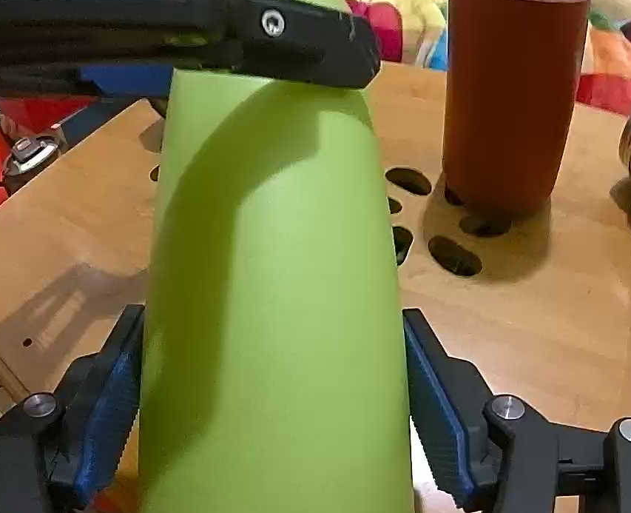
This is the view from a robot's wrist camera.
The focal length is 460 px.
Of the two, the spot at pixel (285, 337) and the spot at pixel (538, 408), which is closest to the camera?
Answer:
the spot at pixel (285, 337)
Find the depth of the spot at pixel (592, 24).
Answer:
0.431 meters
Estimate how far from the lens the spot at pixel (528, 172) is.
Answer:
0.186 meters
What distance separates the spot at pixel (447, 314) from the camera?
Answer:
0.178 meters
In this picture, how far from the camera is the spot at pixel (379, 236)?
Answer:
0.103 meters
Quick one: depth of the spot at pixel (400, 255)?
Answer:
0.204 meters
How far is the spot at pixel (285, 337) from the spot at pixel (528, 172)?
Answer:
0.152 meters
